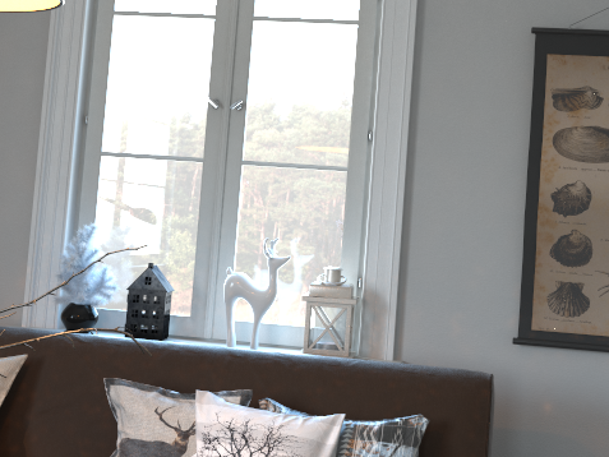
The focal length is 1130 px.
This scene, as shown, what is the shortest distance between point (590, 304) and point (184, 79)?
174 centimetres

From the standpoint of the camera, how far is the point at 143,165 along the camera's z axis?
174 inches

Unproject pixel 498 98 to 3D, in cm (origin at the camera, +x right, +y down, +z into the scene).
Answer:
(71, -47, 408)

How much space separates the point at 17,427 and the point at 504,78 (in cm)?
205

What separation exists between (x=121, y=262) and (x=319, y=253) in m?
0.78

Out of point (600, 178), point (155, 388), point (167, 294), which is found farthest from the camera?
point (167, 294)

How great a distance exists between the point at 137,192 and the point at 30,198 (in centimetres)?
42

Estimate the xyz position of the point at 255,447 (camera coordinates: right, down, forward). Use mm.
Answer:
(-136, 619, 3295)

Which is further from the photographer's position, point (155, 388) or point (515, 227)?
point (515, 227)

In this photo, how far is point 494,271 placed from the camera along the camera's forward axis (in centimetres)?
408

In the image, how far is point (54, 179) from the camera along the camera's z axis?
14.5 ft

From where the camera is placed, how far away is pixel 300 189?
4278mm

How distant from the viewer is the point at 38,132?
446cm

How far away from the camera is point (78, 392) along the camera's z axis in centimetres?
373

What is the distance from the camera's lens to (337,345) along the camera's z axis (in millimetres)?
4025

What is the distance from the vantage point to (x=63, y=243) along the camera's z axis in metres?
4.42

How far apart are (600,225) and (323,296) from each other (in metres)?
1.01

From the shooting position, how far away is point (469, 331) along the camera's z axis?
410 centimetres

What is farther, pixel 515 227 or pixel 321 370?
pixel 515 227

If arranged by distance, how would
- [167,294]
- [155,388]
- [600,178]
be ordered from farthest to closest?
[167,294] > [600,178] > [155,388]

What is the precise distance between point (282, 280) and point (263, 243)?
29cm

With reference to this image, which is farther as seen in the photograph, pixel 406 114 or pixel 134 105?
pixel 134 105

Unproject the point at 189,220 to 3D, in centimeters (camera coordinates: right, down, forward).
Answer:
(-44, -3, 437)
